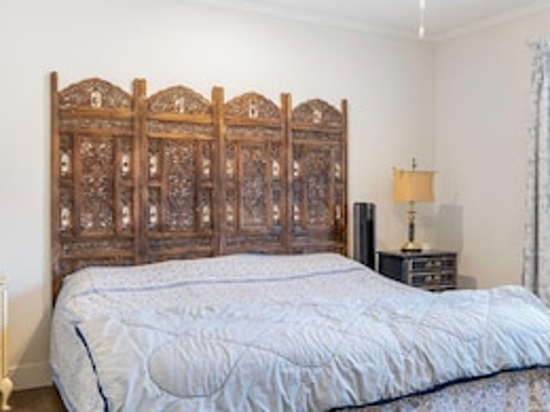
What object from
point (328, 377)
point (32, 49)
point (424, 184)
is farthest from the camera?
point (424, 184)

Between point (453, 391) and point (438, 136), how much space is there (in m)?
3.14

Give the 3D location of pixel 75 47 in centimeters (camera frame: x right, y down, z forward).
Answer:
(-127, -104, 423)

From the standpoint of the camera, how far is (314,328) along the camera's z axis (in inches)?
104

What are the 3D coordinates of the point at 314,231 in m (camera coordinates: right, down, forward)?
(0.33, 0.19, 4.96)

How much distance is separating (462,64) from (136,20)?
264cm

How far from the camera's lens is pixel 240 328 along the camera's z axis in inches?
103

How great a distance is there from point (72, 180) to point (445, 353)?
8.72 ft

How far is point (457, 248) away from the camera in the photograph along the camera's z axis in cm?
520

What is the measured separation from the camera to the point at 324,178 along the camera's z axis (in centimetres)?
501

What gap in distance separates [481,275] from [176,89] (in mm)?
2749

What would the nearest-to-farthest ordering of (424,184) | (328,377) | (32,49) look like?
(328,377) < (32,49) < (424,184)

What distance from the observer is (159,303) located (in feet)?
11.5

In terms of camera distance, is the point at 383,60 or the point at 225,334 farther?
the point at 383,60

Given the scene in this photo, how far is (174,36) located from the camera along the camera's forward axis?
4479 mm

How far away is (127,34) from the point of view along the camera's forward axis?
4348 mm

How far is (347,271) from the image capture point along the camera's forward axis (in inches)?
174

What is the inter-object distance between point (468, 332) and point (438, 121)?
9.99 ft

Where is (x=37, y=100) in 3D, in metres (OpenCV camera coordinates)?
(-1.47, -0.67, 4.14)

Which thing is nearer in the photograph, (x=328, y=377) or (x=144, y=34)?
(x=328, y=377)

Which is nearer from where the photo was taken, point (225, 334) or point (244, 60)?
point (225, 334)

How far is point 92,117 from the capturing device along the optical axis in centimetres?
426

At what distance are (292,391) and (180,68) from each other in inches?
110
